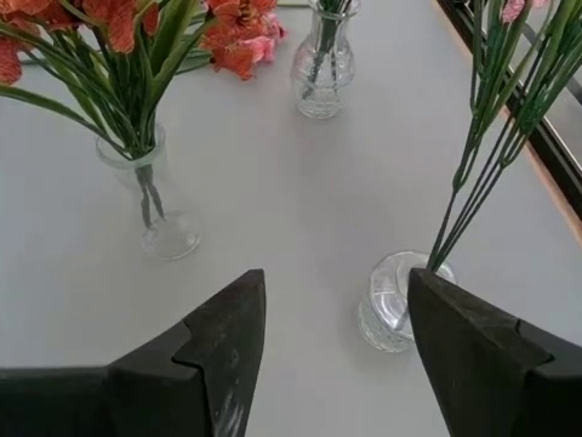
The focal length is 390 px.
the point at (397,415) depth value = 31.8 cm
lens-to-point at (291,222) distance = 40.4 cm
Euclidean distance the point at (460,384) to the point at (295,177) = 36.5 cm
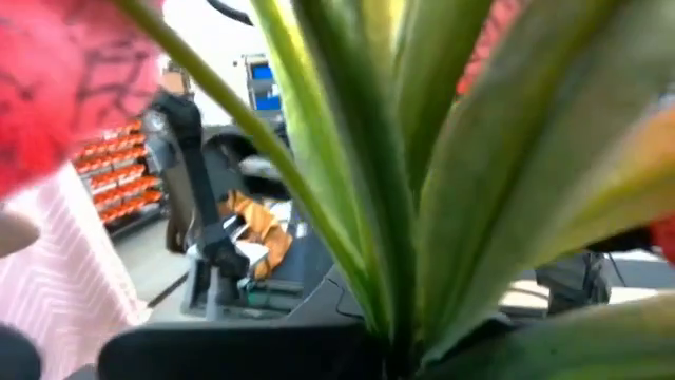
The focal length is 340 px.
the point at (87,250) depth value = 174.5 cm
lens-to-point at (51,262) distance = 160.9 cm
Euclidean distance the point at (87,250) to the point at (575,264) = 207.8 cm
